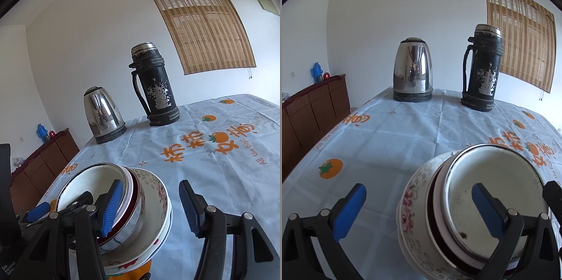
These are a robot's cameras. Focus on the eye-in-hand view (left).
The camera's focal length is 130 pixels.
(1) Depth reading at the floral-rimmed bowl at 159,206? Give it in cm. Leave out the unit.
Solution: 16
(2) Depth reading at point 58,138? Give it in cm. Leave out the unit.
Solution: 201
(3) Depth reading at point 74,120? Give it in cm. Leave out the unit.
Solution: 216
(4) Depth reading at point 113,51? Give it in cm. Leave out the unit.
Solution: 152
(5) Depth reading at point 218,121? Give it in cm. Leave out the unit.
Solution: 39
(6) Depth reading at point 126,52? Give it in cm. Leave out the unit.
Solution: 150
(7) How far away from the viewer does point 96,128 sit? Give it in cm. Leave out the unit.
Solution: 57
